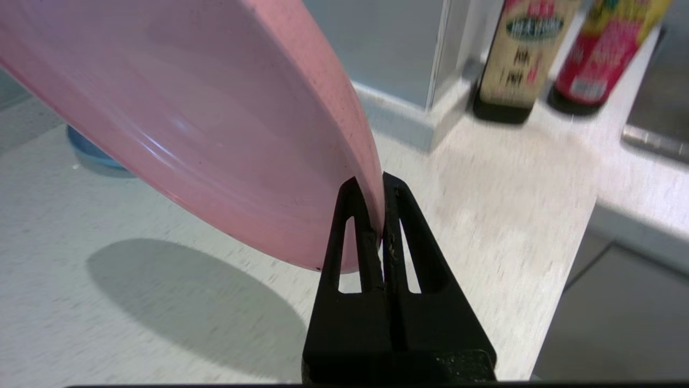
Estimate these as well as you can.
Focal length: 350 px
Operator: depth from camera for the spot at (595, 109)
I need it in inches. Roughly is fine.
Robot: 17 inches
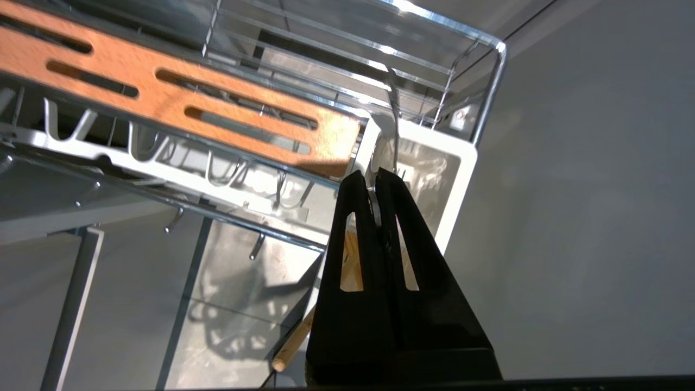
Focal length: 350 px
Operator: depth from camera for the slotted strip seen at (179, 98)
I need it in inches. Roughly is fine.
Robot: 10 inches
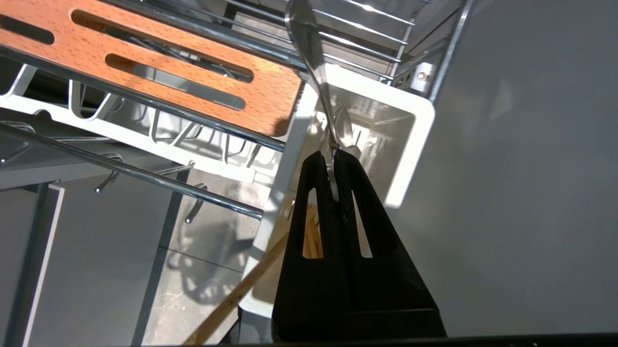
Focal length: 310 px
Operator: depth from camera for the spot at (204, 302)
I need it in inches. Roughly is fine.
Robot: 37 inches
